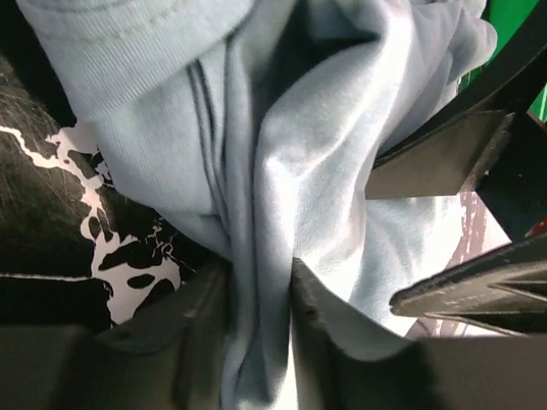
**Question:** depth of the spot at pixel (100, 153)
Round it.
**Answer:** 4in

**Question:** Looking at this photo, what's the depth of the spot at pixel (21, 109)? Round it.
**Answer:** 3in

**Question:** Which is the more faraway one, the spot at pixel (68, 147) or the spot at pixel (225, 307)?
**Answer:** The spot at pixel (225, 307)

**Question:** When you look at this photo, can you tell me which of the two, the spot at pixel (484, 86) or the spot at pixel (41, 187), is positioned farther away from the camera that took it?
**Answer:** The spot at pixel (484, 86)

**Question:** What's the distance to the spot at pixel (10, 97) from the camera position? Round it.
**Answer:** 3in

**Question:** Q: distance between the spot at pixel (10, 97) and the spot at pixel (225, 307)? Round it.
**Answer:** 3in

